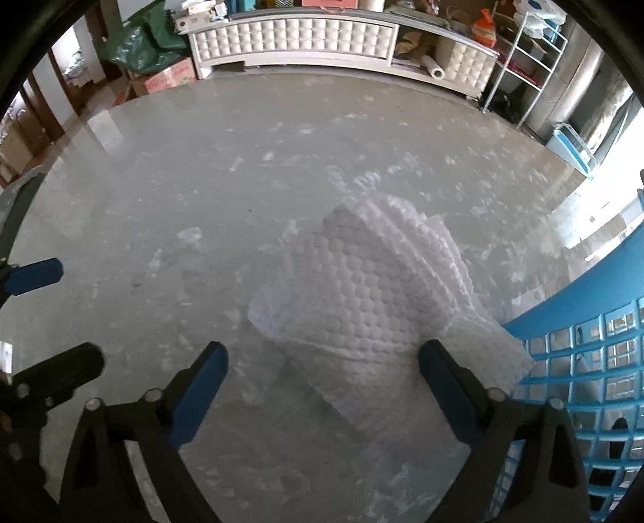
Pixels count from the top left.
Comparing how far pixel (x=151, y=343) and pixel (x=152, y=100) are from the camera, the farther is pixel (x=152, y=100).
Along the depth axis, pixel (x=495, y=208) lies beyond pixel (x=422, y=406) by 5.3cm.
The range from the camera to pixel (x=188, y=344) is 10.5cm.
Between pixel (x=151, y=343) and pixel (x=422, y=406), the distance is 13.8cm.
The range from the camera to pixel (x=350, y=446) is 9.1cm.
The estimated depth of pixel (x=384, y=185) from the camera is 14.6cm.
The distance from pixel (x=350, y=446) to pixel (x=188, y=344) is 9.1cm.
